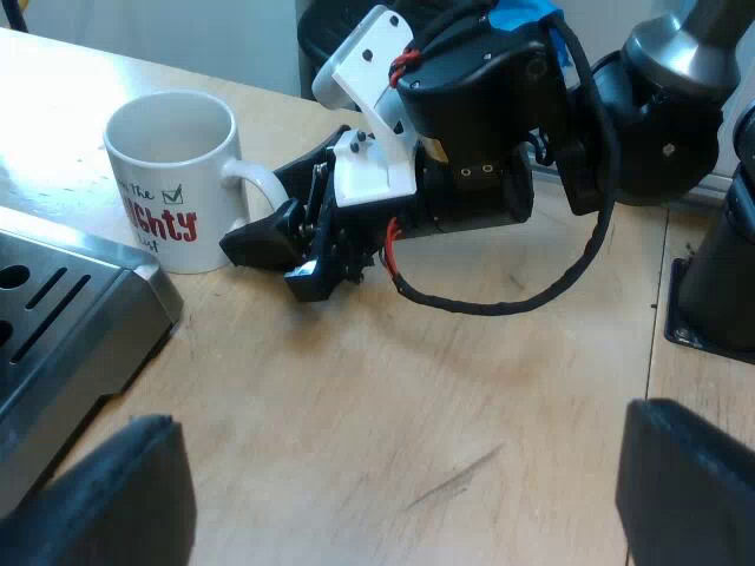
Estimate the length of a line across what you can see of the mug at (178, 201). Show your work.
Actual span ~ 12.1 cm
Edges: (166, 89), (186, 273)
Span in pixels = sqrt((186 - 166)**2 + (273 - 89)**2) = 185 px
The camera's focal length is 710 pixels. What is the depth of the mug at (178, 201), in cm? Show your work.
Depth = focal length * actual span / span in pixels = 710 * 12.1 / 185 = 46.4 cm
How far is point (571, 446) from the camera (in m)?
0.414
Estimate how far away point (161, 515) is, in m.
0.105
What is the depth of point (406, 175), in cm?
37.6
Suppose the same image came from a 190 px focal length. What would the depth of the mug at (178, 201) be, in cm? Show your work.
Depth = focal length * actual span / span in pixels = 190 * 12.1 / 185 = 12.4 cm
